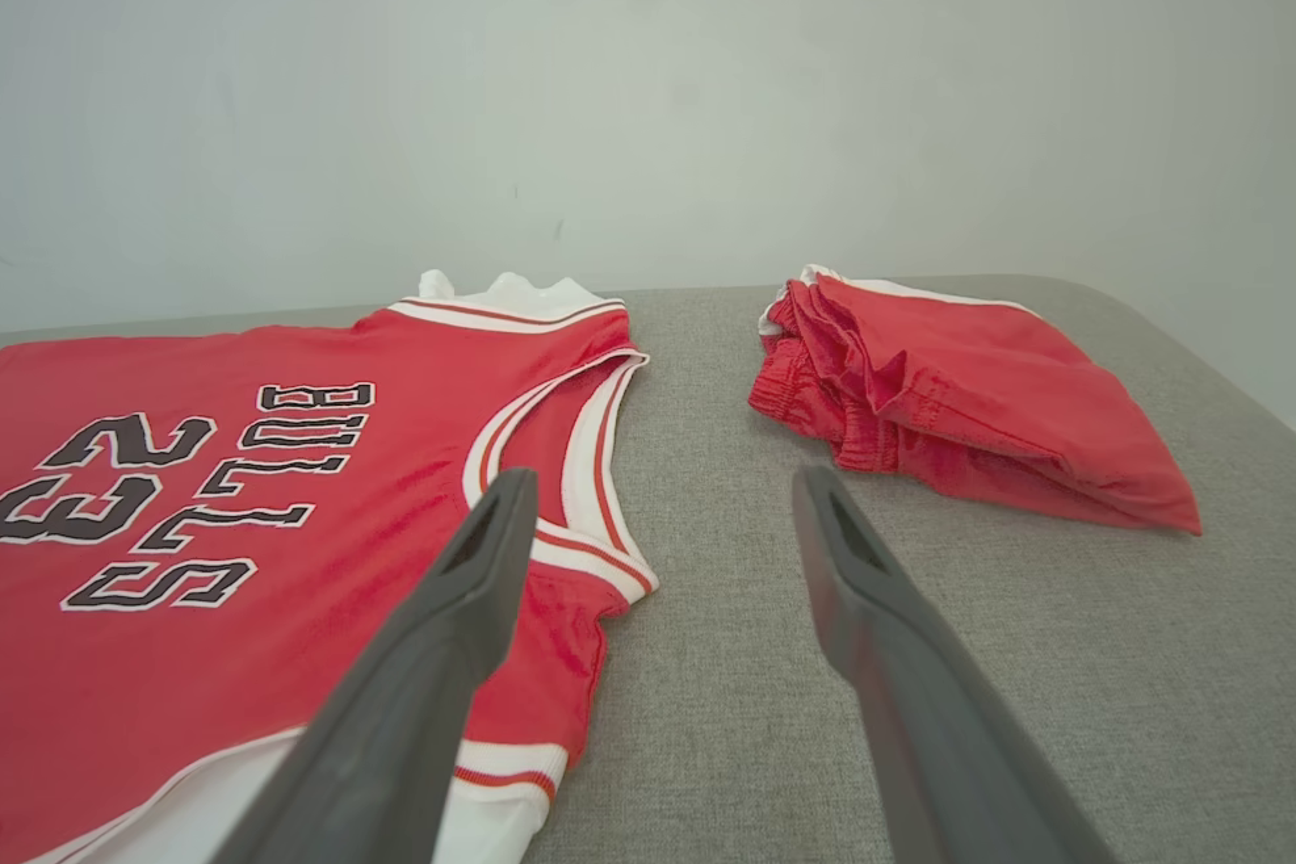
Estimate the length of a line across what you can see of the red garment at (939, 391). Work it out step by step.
Actual size ≈ 16.2 cm
Edges: (765, 359), (1156, 432)
Apparent size = √((1156 - 765)² + (432 - 359)²) = 398 px
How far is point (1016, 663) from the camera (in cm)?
20.7
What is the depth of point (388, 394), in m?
0.327
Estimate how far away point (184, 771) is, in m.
0.172
